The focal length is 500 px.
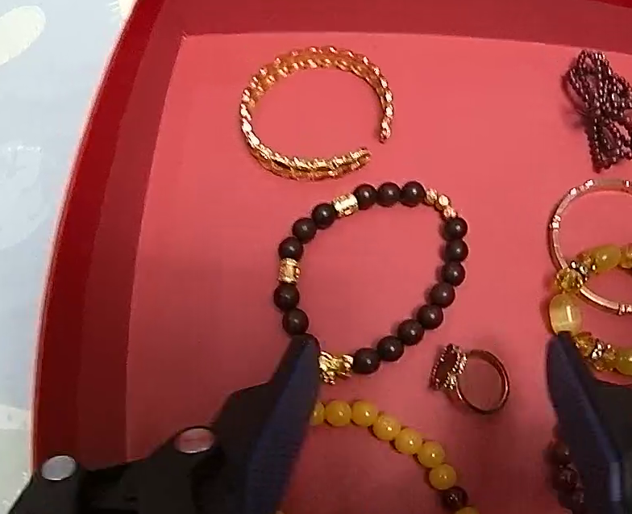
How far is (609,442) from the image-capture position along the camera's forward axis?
6.9 cm

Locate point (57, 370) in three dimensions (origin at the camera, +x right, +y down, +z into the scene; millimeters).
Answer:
(-61, 27, 102)

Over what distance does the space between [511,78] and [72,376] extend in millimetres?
192

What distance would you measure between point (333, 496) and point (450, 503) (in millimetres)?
32

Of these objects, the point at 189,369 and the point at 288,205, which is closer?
the point at 189,369

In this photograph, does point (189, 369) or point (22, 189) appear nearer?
point (189, 369)

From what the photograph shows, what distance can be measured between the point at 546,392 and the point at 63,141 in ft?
0.650

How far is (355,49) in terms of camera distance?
0.635 ft

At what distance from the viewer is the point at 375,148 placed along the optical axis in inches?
6.83

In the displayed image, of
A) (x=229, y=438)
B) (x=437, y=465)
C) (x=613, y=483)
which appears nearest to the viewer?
(x=613, y=483)

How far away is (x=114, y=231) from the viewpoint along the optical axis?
14.0cm

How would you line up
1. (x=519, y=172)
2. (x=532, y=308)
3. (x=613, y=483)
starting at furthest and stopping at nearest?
(x=519, y=172)
(x=532, y=308)
(x=613, y=483)

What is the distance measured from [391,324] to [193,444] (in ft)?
0.264

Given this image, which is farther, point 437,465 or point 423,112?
point 423,112

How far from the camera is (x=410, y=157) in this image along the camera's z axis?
17.2 cm

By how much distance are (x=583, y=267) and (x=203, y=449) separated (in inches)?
5.15

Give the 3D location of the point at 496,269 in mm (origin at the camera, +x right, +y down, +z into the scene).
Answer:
(58, 5, 154)

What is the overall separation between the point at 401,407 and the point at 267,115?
0.113m

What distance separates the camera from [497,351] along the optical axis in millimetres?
143

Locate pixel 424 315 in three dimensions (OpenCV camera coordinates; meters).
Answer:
(0.031, 0.018, 0.143)

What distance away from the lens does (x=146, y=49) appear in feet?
0.516

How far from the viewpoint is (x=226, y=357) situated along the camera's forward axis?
0.144 metres

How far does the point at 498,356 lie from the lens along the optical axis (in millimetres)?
142
